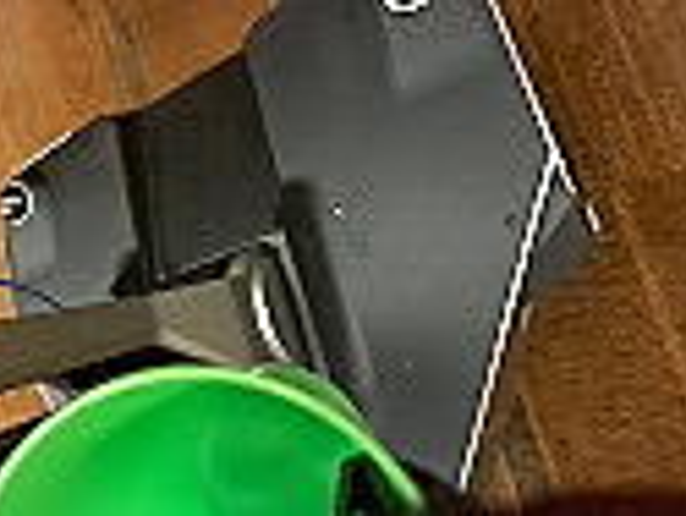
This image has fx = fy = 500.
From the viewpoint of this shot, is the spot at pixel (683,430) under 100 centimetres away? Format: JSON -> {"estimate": true}
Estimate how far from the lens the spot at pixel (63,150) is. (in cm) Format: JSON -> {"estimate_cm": 59.8}
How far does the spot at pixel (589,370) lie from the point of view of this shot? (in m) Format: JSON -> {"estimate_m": 0.668}
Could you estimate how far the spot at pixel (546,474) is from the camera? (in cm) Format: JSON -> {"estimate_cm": 68.5}
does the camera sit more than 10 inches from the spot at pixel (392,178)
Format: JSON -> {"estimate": true}
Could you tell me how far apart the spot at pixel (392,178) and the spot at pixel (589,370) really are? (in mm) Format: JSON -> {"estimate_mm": 423}
